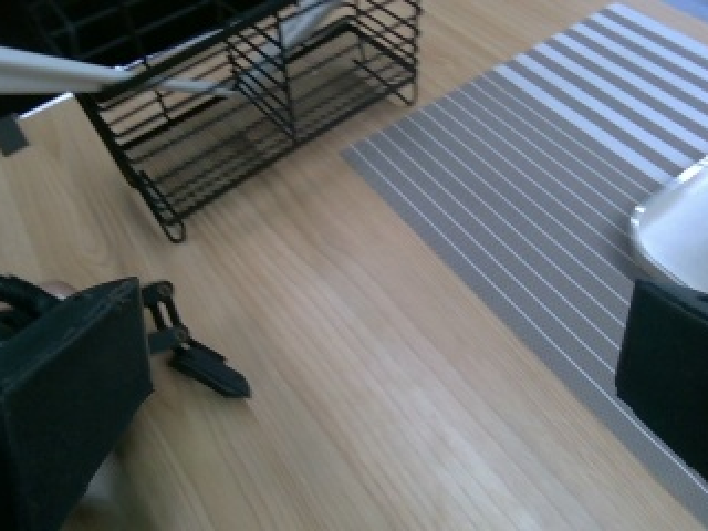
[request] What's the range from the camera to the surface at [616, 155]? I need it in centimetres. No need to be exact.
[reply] 33
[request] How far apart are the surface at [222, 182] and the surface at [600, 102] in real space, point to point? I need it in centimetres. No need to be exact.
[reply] 28
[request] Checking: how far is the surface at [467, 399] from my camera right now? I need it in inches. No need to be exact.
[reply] 10
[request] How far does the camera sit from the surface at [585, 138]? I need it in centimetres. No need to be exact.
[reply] 34
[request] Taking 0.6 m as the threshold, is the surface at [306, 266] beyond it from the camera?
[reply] no
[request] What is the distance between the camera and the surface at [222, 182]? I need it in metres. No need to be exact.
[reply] 0.33
